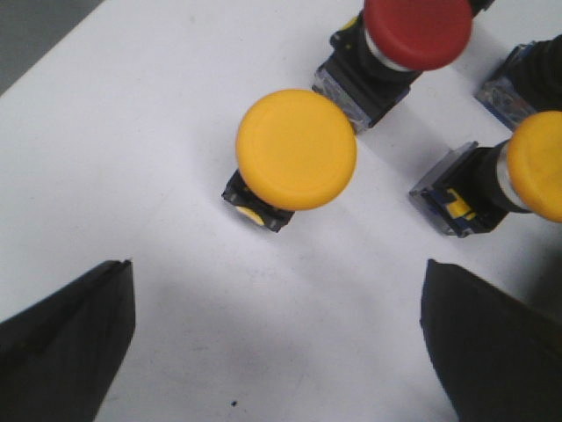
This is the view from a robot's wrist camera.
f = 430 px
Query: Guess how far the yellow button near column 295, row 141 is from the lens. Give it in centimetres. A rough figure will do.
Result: 13 cm
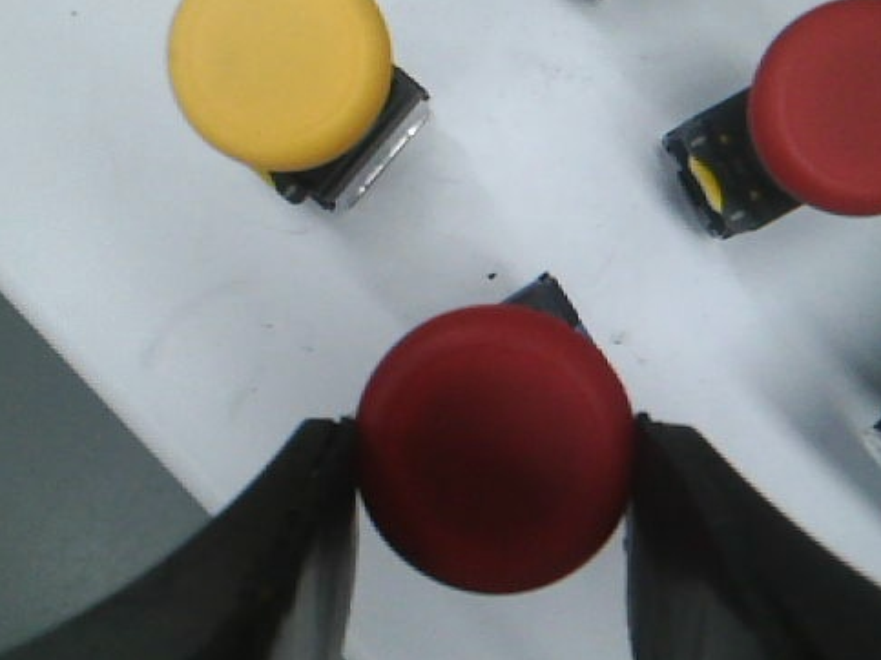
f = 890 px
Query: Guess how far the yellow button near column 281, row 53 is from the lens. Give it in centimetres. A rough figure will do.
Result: 15 cm
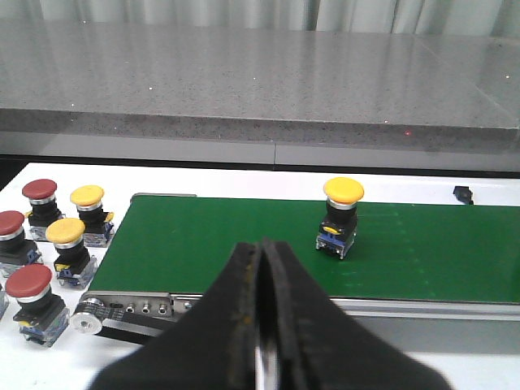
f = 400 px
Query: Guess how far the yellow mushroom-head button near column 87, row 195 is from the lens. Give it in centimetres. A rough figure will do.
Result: 48 cm
